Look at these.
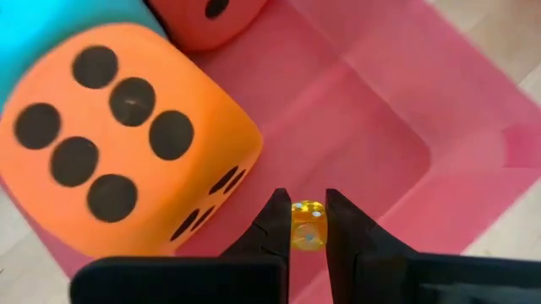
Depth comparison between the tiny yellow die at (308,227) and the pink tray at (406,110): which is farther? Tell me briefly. The farther one is the pink tray.
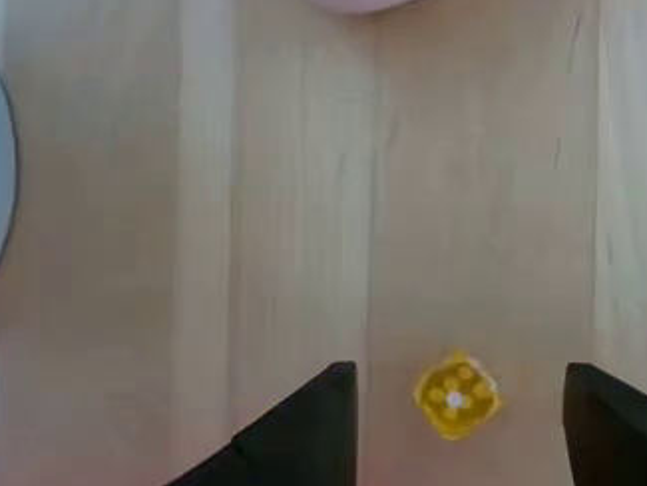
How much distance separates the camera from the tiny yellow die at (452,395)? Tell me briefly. It's roughly 125 mm from the lens.
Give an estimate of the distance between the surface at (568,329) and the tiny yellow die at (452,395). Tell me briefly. It comes to 27 mm.
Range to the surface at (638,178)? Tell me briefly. I'd estimate 123 mm.
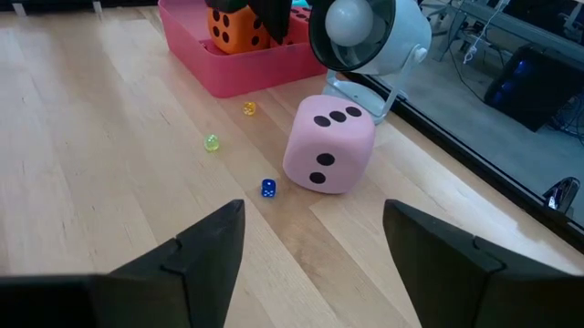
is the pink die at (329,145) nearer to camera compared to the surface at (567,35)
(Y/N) Y
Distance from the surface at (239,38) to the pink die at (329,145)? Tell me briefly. It comes to 293 mm.
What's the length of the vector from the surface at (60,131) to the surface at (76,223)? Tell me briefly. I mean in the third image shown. It comes to 126 mm.
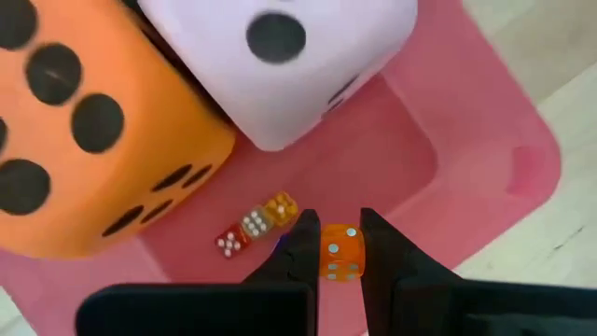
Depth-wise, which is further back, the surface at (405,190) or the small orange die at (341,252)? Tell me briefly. I'd go with the surface at (405,190).
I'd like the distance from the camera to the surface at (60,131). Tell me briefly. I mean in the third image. Depth: 316 mm.
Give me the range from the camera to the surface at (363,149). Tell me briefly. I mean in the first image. Roughly 177 mm from the viewpoint.
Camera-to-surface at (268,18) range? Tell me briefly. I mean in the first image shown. About 189 mm from the camera.
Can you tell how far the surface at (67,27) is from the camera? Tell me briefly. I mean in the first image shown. 99 mm or so.
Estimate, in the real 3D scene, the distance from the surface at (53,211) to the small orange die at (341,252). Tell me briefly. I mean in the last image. Close to 88 mm.
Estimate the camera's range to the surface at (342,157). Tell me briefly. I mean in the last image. Maybe 171 mm.
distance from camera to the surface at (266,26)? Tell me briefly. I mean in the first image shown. Roughly 188 mm.
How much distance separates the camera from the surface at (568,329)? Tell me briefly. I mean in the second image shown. The depth is 124 mm.
